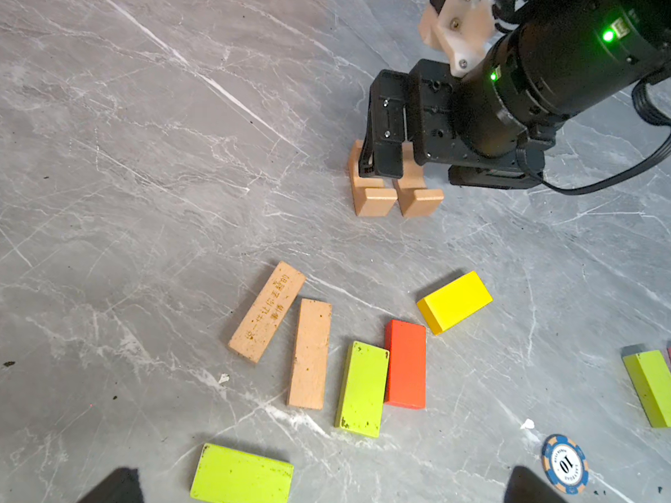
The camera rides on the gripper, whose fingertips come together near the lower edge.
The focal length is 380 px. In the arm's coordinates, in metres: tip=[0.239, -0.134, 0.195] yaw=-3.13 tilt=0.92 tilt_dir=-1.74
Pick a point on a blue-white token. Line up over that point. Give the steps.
Blue-white token: pixel (563, 463)
Where the gripper would land: (259, 473)
Gap right in the picture ≈ 0.242 m
Gap up in the picture ≈ 0.002 m
Picture right, in the arm's axes = (cos(yaw), sin(yaw)) = (cos(-3.13), sin(-3.13)) = (-1.000, -0.012)
Picture up, in the arm's axes = (-sin(yaw), cos(yaw)) = (0.012, -1.000)
Move = gap right · picture right + gap up · picture up = 0.242 · (-1.000, -0.012) + 0.002 · (0.012, -1.000) = (-0.242, -0.005) m
Goal = tip + move = (0.239, -0.134) + (-0.242, -0.005) = (-0.003, -0.139) m
Distance to move = √((-0.242)² + (-0.005)²) = 0.242 m
Lined up already (within 0.02 m)? 0.242 ≥ 0.02, so no
